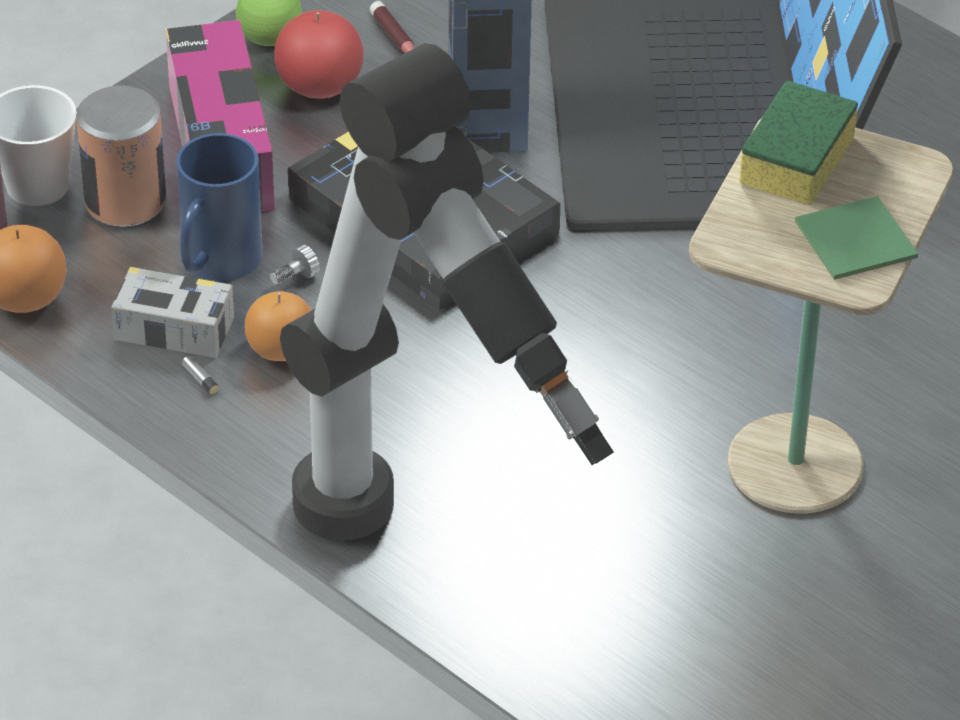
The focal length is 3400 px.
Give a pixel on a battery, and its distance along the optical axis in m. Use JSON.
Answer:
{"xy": [200, 375], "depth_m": 2.908}

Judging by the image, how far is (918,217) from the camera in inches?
103.94

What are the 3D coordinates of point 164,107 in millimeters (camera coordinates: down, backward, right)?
(-236, -3178, -295)

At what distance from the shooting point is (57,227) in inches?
120.33

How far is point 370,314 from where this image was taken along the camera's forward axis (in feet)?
8.58

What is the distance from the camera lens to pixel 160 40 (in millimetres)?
4612

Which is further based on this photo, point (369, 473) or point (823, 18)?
point (823, 18)

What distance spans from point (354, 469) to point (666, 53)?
2.189 ft

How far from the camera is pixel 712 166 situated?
10.192ft

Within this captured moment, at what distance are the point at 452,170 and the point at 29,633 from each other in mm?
1562

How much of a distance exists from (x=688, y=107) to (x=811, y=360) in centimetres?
47.8

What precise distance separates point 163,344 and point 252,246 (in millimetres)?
128

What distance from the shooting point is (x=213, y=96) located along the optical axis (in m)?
3.08

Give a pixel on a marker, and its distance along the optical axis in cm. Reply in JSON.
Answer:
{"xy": [391, 27], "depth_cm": 324.6}

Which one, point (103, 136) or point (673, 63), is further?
point (673, 63)

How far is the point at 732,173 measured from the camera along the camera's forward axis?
8.777 ft

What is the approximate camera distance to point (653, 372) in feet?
9.61

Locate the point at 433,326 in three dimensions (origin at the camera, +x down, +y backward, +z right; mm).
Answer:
(-29, -2969, -41)

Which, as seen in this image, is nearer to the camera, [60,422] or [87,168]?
[87,168]
